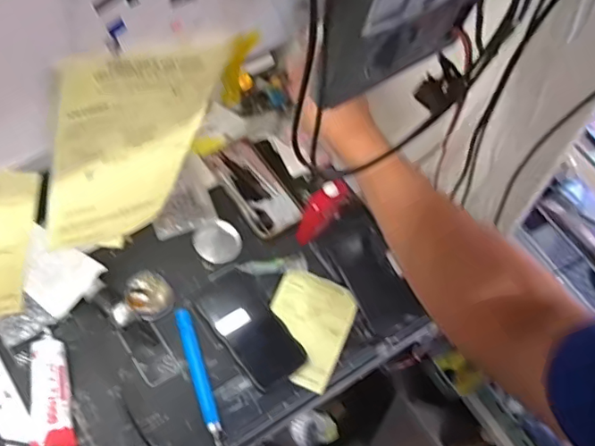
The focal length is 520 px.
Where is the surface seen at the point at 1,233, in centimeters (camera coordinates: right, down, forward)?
(-17.7, 0.5, 29.2)

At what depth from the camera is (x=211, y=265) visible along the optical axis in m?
0.71

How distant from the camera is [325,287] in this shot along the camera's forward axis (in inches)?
28.27

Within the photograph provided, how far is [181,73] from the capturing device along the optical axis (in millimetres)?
287

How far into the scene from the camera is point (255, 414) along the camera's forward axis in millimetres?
631

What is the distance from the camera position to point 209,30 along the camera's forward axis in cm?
28.6

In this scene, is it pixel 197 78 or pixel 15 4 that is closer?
pixel 15 4

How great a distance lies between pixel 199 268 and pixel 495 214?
365 millimetres

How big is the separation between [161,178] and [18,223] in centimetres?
10.1

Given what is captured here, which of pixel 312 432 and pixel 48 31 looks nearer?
pixel 48 31

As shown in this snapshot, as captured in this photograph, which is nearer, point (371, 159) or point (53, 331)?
point (371, 159)

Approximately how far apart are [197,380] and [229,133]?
0.39 meters

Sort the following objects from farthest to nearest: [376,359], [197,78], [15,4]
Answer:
[376,359] > [197,78] > [15,4]

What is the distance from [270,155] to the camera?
81.8 centimetres

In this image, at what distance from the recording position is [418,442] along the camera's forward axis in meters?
1.36

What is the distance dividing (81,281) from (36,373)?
0.13 metres

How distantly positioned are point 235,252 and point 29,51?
0.53 m

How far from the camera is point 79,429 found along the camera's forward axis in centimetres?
57.8

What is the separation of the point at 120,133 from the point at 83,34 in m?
0.07

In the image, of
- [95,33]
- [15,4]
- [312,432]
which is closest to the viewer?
[15,4]

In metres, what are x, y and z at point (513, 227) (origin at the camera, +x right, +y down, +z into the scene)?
(0.212, 0.008, 0.571)

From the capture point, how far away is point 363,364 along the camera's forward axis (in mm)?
693

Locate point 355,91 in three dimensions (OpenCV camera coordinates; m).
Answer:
(0.036, -0.086, 0.376)
